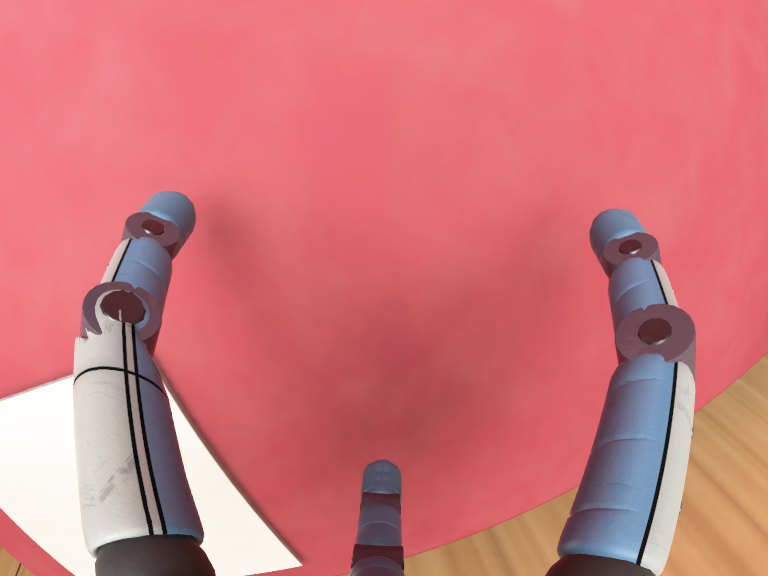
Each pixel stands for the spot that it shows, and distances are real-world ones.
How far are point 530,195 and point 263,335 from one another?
138mm

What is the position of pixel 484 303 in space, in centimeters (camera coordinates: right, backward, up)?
(4.9, -18.8, -0.8)

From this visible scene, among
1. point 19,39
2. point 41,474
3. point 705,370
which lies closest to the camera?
point 19,39

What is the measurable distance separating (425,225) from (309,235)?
1.93 inches

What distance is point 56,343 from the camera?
0.487ft

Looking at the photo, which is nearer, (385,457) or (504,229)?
(504,229)

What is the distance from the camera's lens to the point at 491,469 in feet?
0.783

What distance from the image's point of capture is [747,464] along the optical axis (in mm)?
296

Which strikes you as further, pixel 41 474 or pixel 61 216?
pixel 41 474

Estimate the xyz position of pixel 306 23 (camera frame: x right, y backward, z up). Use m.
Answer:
(-0.030, -0.126, 0.101)

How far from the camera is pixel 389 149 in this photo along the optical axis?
5.97 inches

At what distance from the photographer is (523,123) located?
0.158 meters

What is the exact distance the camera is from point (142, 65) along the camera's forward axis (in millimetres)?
117

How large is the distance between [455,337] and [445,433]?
6.4 centimetres

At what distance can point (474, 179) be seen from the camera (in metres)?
0.163

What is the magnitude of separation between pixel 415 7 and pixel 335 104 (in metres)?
0.053

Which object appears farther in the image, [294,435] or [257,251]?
[294,435]

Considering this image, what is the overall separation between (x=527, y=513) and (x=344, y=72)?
1.464 ft

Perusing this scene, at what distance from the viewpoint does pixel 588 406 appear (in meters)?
0.237

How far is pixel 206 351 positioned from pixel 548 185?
0.177 metres

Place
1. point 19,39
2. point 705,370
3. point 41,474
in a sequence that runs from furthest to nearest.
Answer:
point 705,370 → point 41,474 → point 19,39

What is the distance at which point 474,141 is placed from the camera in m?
0.157

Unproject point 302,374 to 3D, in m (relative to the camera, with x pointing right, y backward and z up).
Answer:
(-0.039, -0.182, -0.041)
